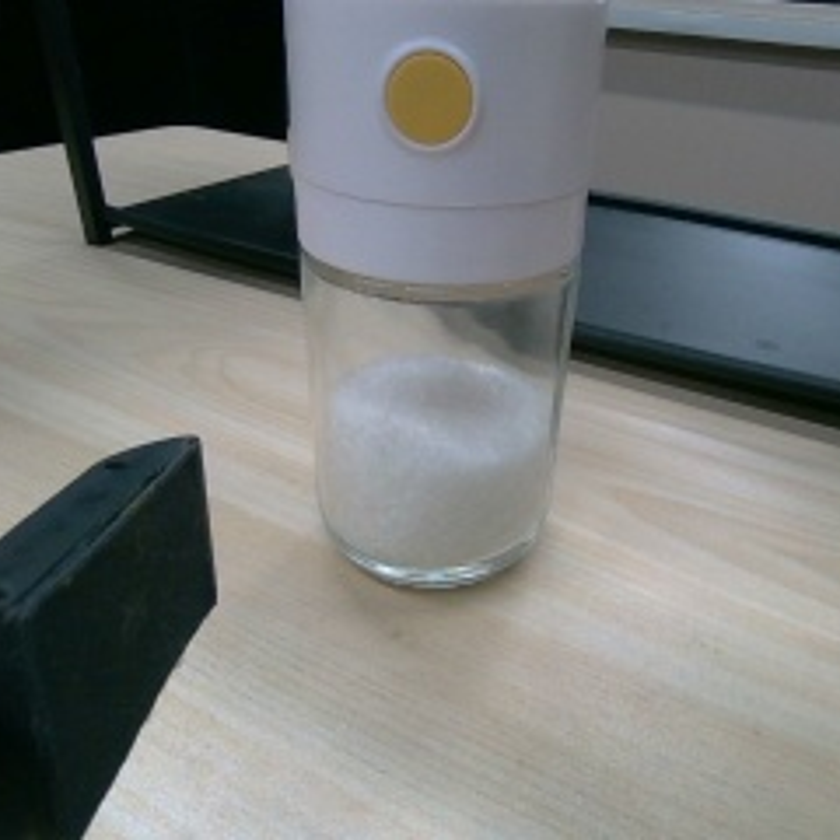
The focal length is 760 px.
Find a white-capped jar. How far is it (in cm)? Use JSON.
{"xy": [442, 89], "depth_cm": 12.1}
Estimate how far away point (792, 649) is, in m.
0.177
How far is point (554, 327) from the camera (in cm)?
15.9
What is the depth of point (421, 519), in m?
0.171
